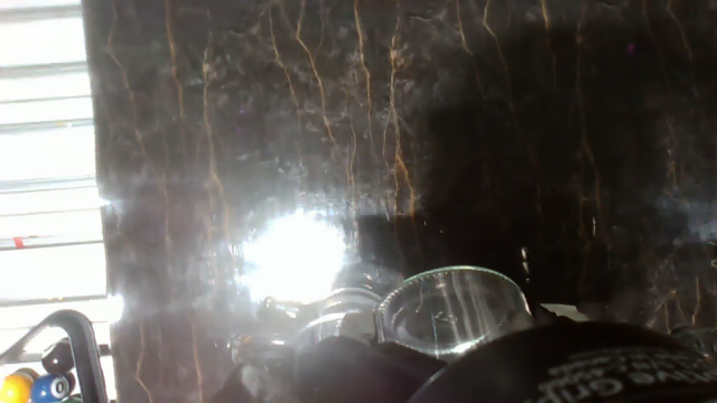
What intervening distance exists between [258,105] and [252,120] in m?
0.012

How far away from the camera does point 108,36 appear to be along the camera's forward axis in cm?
39.8

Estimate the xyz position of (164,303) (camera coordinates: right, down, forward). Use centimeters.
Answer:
(-15.9, 7.8, 40.0)

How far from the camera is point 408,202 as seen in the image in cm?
40.2

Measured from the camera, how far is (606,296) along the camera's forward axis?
1.329 ft

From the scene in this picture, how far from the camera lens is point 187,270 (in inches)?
15.75

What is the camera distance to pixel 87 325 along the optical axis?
0.399 meters

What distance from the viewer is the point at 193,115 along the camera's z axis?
39.9 cm

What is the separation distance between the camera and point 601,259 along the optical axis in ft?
1.328

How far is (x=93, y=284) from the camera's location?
15.73 inches

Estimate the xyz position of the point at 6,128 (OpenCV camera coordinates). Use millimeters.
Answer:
(-284, -61, 400)

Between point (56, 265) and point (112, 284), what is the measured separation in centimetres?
4.6

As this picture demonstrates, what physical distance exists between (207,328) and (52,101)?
8.53 inches

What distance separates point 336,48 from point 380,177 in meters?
0.107

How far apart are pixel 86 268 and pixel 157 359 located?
91 mm

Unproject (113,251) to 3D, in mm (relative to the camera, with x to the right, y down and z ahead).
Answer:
(-198, 36, 399)

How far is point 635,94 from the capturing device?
1.324 feet

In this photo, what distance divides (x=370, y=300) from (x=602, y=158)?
21.5 centimetres
